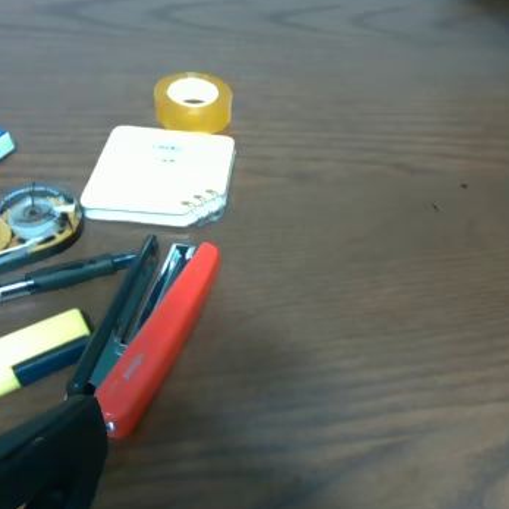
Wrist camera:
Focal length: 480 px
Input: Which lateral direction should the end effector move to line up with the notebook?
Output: Left
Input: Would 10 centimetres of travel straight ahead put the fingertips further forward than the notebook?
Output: No
